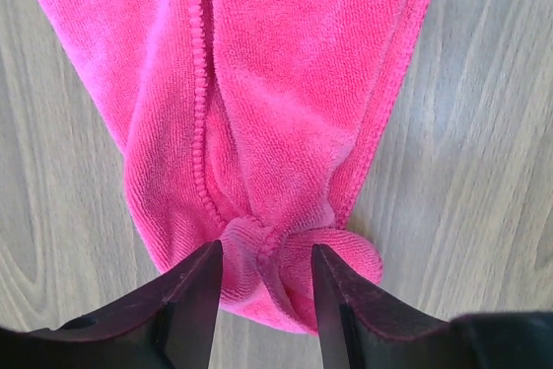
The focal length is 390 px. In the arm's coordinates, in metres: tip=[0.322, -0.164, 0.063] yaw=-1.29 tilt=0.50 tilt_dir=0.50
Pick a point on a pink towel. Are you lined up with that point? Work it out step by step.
Pink towel: pixel (241, 83)
Going straight down, the gripper lands at: (273, 226)
Error right in the image ≈ -0.012 m
Error up in the image ≈ 0.059 m
Image right, in the arm's axes = (cos(yaw), sin(yaw)) = (cos(-1.29), sin(-1.29)) = (0.277, -0.961)
Image up, in the arm's axes = (-sin(yaw), cos(yaw)) = (0.961, 0.277)
Move = error right × image right + error up × image up = -0.012 × (0.277, -0.961) + 0.059 × (0.961, 0.277) = (0.053, 0.028) m
Goal = tip + move = (0.322, -0.164) + (0.053, 0.028) = (0.375, -0.136) m
Distance to move = √(0.053² + 0.028²) = 0.060 m
Lined up (within 0.02 m)? 0.060 ≥ 0.02, so no
